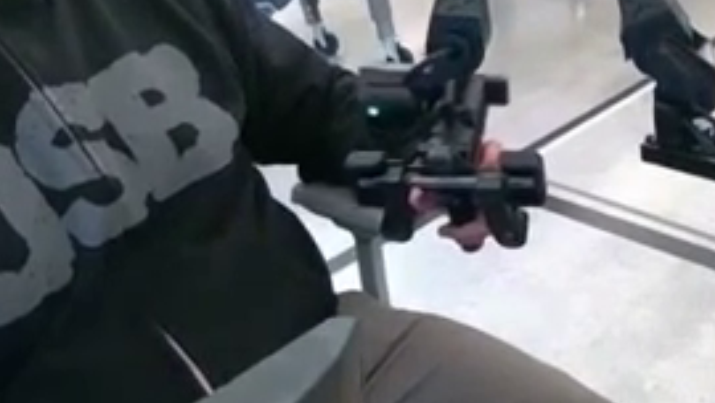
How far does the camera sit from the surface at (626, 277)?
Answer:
Roughly 200.8cm from the viewpoint.
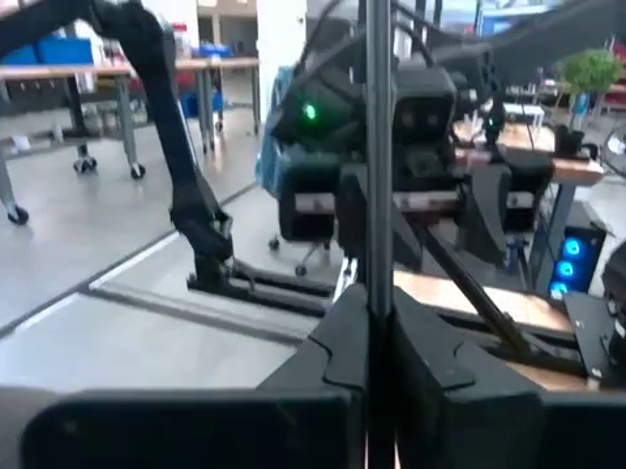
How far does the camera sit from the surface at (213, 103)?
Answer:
Roughly 475.0cm from the viewpoint.
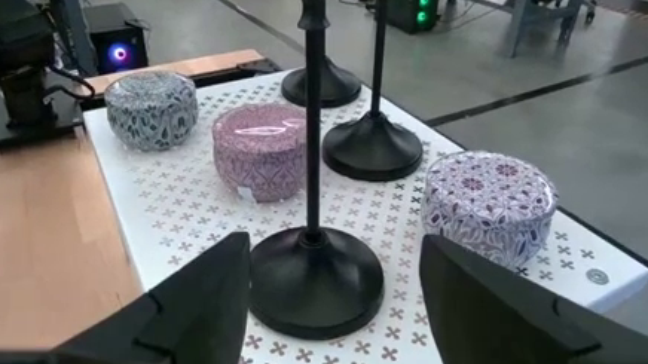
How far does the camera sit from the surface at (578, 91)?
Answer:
Roughly 280.7cm from the viewpoint.
